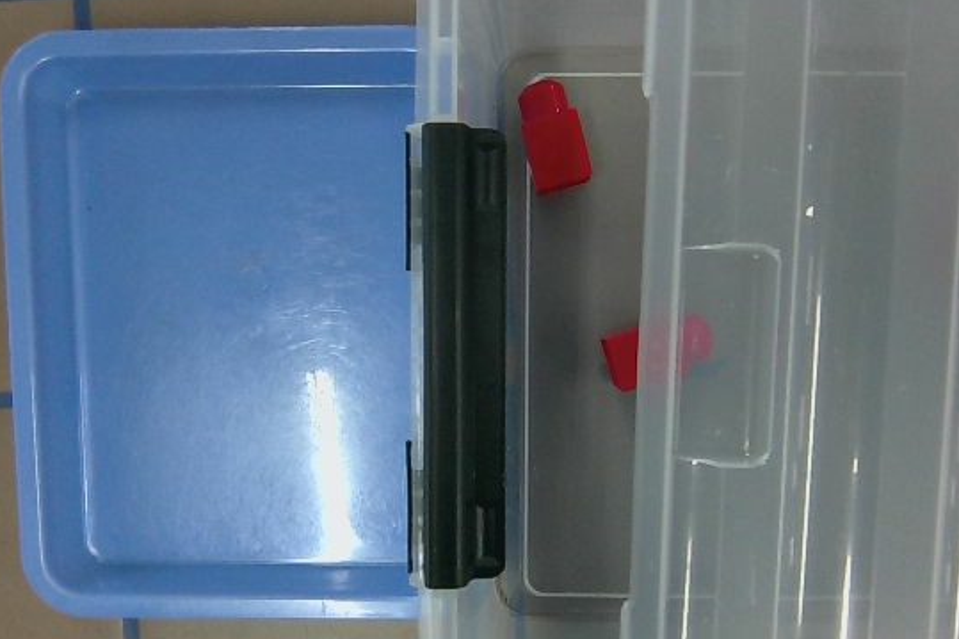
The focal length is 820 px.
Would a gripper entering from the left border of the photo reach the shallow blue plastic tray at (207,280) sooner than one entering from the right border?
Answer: yes
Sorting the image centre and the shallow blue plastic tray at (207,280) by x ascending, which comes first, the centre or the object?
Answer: the object
